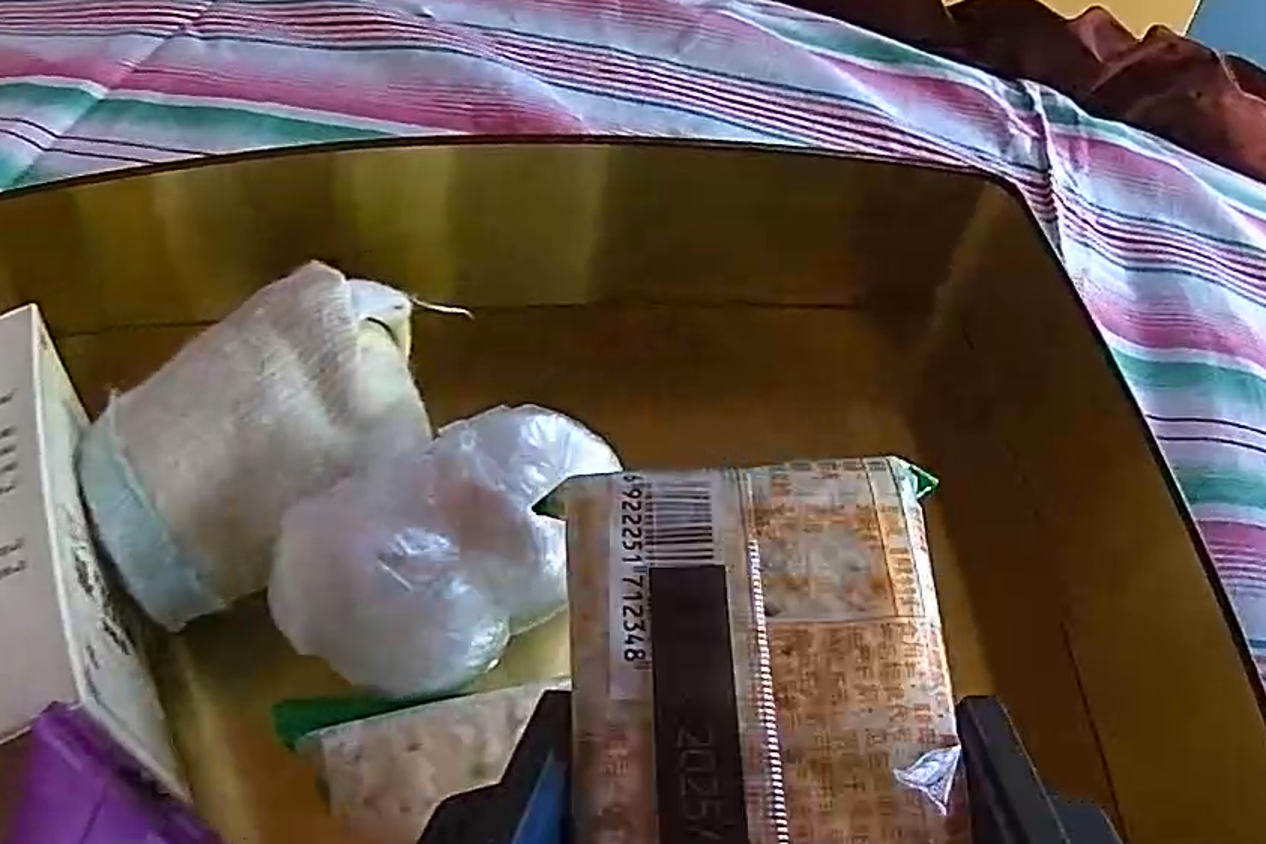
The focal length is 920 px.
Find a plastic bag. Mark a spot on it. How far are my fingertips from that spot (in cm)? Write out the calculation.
Where the fingertips would meet: at (764, 711), depth ≈ 13.1 cm
Plastic bag: at (409, 571), depth ≈ 14.7 cm
Ahead = object depth − fingertip depth = 14.7 − 13.1 = 1.6 cm
Right of the fingertips ≈ -6.0 cm
Down from the fingertips ≈ -1.8 cm
Distance = √(ahead² + right² + down²) = √(1.6² + (-6.0)² + (-1.8)²) = 6.5 cm
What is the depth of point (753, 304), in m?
0.243
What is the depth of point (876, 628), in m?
0.112
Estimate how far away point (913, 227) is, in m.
0.225
